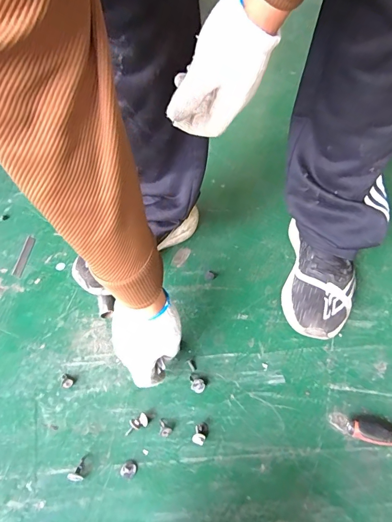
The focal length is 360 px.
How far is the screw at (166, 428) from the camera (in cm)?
49.4
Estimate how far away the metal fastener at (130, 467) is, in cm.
46.3
